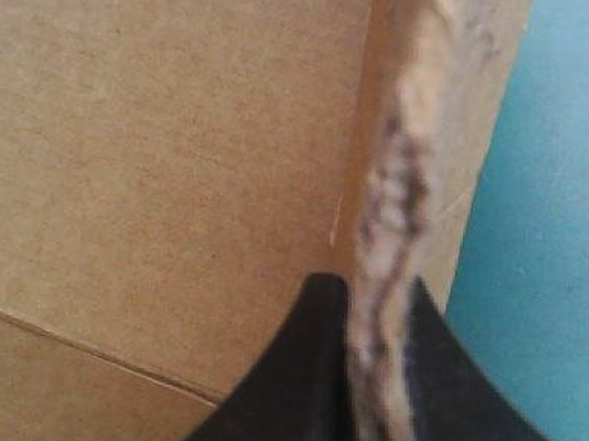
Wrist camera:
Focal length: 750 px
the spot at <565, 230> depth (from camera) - 309 millimetres
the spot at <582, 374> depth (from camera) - 308 millimetres
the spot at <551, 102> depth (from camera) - 309 millimetres
